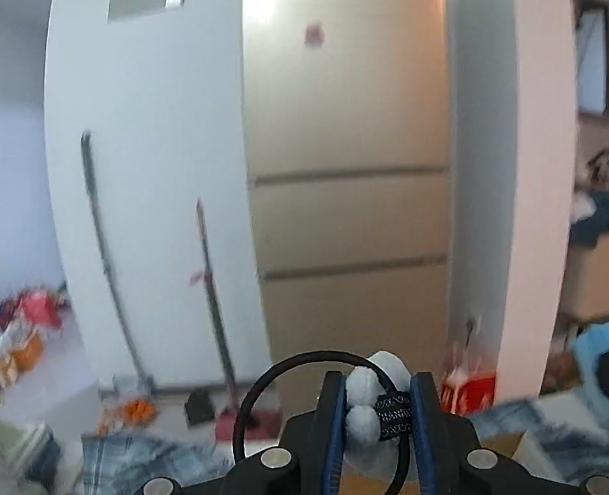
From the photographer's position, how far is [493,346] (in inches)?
49.56

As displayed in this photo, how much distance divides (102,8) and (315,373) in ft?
5.26

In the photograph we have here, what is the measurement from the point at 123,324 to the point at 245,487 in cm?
171.7

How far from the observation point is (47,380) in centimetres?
182.6

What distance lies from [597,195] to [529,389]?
2.642ft

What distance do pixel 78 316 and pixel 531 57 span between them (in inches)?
78.96

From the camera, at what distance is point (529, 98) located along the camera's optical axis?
98.0 cm

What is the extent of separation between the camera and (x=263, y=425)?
1318 mm

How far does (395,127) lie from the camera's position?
36.45 inches

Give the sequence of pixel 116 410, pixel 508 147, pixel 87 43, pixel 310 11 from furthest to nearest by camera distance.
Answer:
pixel 116 410 > pixel 87 43 > pixel 508 147 > pixel 310 11

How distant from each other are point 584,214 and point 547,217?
0.547 ft

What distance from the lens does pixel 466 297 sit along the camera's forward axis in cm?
146.9

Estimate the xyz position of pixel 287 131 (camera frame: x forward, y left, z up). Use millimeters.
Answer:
(920, 47, 279)

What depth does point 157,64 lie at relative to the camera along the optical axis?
131.0 cm

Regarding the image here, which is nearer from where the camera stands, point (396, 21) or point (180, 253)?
point (396, 21)

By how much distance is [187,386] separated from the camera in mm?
1677

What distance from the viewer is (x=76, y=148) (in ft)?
4.49

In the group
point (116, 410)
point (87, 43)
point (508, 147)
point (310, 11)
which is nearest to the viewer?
point (310, 11)

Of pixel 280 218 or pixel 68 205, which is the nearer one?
pixel 280 218

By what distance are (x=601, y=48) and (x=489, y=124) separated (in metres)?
0.96

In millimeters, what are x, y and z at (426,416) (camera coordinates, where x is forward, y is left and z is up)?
(84, -28, -40)

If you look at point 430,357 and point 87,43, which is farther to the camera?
point 87,43

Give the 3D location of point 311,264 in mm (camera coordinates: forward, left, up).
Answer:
(1010, -19, -42)
